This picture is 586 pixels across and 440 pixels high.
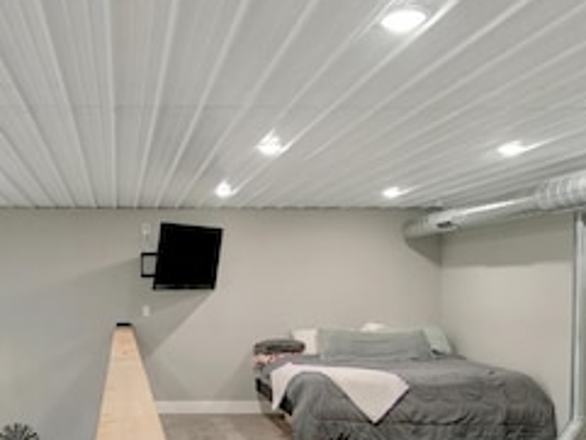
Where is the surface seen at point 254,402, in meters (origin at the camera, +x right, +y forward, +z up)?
(-0.40, 6.75, -1.82)

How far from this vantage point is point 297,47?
2486 millimetres

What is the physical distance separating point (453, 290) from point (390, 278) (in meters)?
0.59

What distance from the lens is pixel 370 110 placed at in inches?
132

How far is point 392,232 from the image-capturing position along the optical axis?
24.0 feet

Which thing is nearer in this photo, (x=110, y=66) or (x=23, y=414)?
(x=110, y=66)

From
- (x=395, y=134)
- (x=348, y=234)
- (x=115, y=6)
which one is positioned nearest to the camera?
(x=115, y=6)

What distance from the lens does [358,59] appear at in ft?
8.66

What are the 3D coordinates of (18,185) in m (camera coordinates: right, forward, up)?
(-2.13, 5.08, 0.28)

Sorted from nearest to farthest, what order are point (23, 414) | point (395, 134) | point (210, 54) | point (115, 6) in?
point (115, 6)
point (210, 54)
point (395, 134)
point (23, 414)

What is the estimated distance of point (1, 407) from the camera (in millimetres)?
6054

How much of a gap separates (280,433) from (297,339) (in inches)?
47.8

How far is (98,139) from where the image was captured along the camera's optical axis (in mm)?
3709

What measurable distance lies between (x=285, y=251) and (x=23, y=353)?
9.14ft

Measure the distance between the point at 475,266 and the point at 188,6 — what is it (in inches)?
207

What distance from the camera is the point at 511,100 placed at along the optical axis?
3.28 meters

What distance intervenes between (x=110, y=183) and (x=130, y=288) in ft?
5.51

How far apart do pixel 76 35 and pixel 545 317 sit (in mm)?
4637

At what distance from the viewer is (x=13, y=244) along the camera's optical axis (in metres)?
6.32

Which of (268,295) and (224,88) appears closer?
(224,88)

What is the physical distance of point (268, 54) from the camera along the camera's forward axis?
254 cm

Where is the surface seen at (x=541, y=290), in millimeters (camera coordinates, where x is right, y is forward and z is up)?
(1853, 5910, -594)

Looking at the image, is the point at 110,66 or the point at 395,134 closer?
the point at 110,66
